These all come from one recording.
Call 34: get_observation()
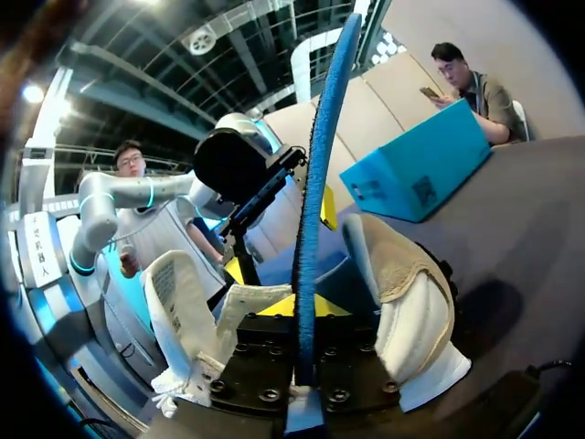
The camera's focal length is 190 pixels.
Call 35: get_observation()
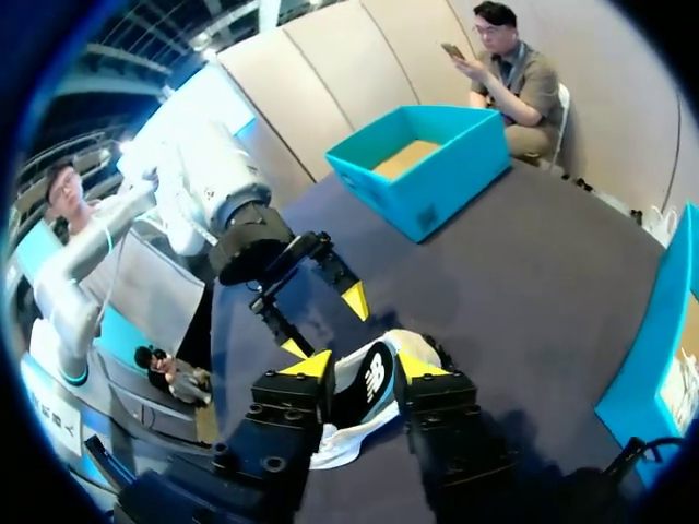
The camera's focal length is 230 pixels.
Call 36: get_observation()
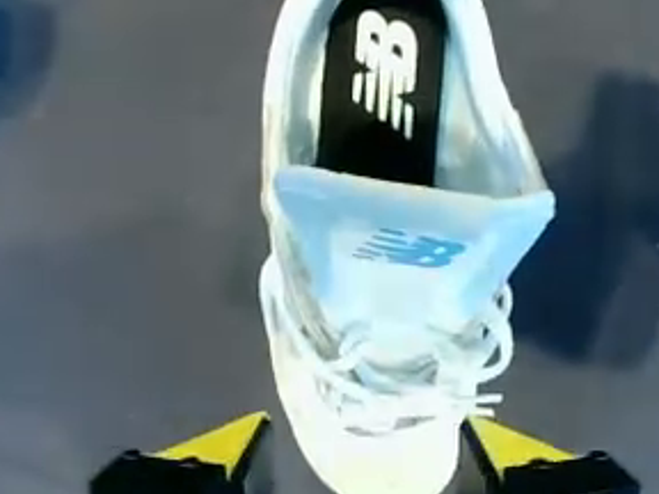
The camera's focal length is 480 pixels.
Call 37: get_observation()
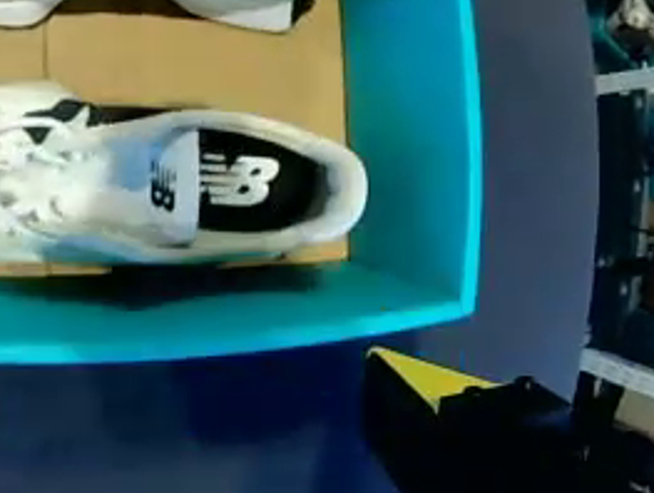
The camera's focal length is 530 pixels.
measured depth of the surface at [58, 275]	30 centimeters
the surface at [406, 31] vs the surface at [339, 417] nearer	the surface at [406, 31]
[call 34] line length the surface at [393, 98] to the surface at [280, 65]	405 centimeters
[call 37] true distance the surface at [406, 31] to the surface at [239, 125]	12 centimeters
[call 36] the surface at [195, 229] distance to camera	26 centimeters
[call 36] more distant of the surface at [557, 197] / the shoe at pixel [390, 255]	the surface at [557, 197]
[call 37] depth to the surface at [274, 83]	35 centimeters
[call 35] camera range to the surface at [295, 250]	24 centimeters
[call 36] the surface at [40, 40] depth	25 centimeters
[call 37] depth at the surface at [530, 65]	46 centimeters
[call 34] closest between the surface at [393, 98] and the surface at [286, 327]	the surface at [286, 327]
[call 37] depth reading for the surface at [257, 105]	34 centimeters
